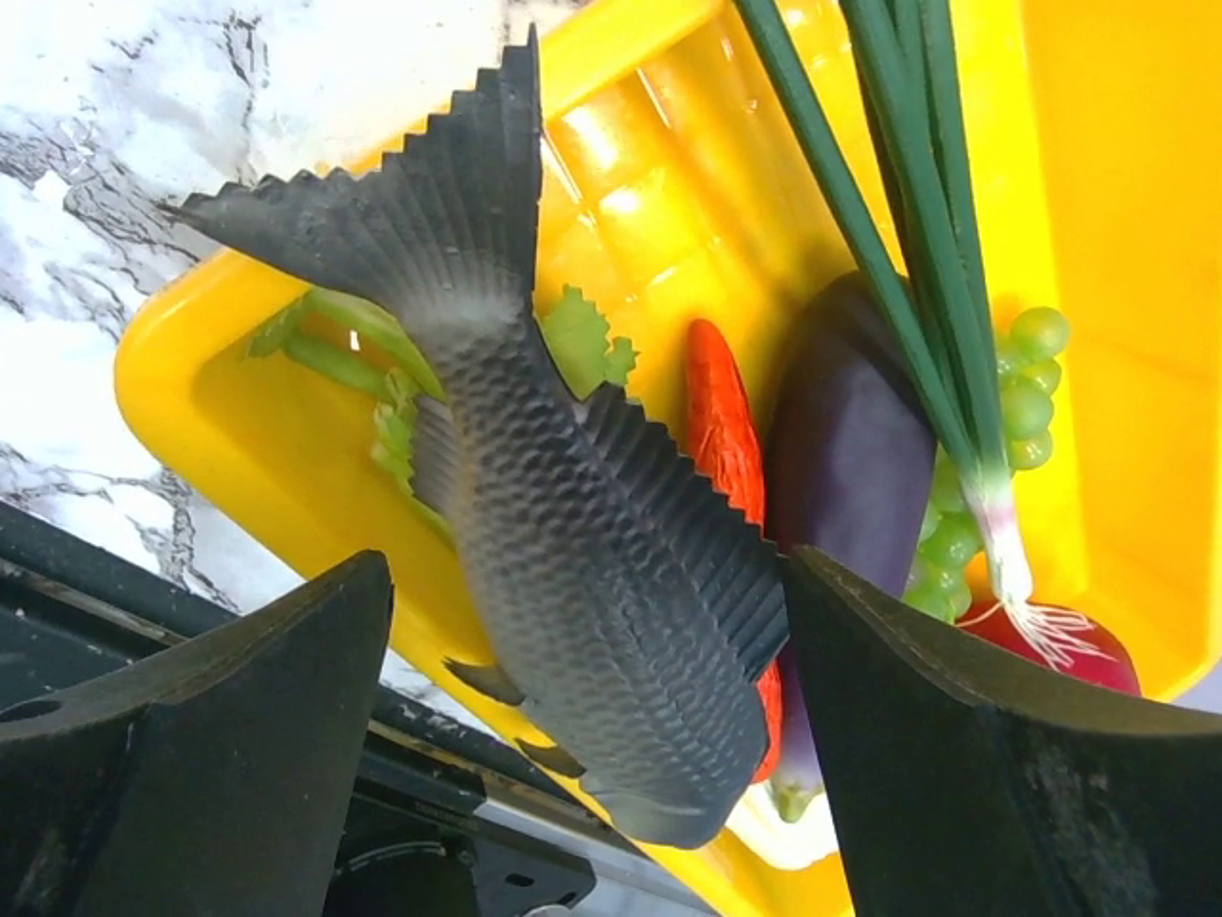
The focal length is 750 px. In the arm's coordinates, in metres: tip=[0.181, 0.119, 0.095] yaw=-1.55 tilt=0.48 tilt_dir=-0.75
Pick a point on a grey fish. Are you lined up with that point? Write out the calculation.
Grey fish: at (573, 518)
Going straight down, the gripper lands at: (585, 561)
Gap right in the image ≈ -0.003 m
Gap up in the image ≈ 0.012 m
Image right, in the arm's axes = (cos(yaw), sin(yaw)) = (cos(-1.55), sin(-1.55)) = (0.021, -1.000)
Image up, in the arm's axes = (-sin(yaw), cos(yaw)) = (1.000, 0.021)
Move = gap right · image right + gap up · image up = -0.003 · (0.021, -1.000) + 0.012 · (1.000, 0.021) = (0.012, 0.003) m
Goal = tip + move = (0.181, 0.119) + (0.012, 0.003) = (0.193, 0.122) m
Length of the move = √(0.012² + 0.003²) = 0.012 m
Lined up (within 0.02 m)? 0.012 < 0.02, so yes
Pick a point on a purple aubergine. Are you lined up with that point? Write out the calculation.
Purple aubergine: at (862, 440)
Going straight down, the gripper lands at: (585, 561)
Gap right in the image ≈ 0.095 m
Gap up in the image ≈ -0.011 m (as if seen from straight overhead; perspective puts the point's pixel above the landing spot)
Image right, in the arm's axes = (cos(yaw), sin(yaw)) = (cos(-1.55), sin(-1.55)) = (0.021, -1.000)
Image up, in the arm's axes = (-sin(yaw), cos(yaw)) = (1.000, 0.021)
Move = gap right · image right + gap up · image up = 0.095 · (0.021, -1.000) + (-0.011) · (1.000, 0.021) = (-0.009, -0.095) m
Goal = tip + move = (0.181, 0.119) + (-0.009, -0.095) = (0.172, 0.024) m
Length of the move = √((-0.009)² + (-0.095)²) = 0.095 m
Lined up (within 0.02 m)? 0.095 ≥ 0.02, so no
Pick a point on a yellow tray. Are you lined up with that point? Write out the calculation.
Yellow tray: at (210, 371)
Going straight down, the gripper lands at: (585, 561)
Gap right in the image ≈ -0.060 m
Gap up in the image ≈ 0.041 m
Image right, in the arm's axes = (cos(yaw), sin(yaw)) = (cos(-1.55), sin(-1.55)) = (0.021, -1.000)
Image up, in the arm's axes = (-sin(yaw), cos(yaw)) = (1.000, 0.021)
Move = gap right · image right + gap up · image up = -0.060 · (0.021, -1.000) + 0.041 · (1.000, 0.021) = (0.040, 0.061) m
Goal = tip + move = (0.181, 0.119) + (0.040, 0.061) = (0.221, 0.180) m
Length of the move = √(0.040² + 0.061²) = 0.073 m
Lined up (within 0.02 m)? 0.073 ≥ 0.02, so no
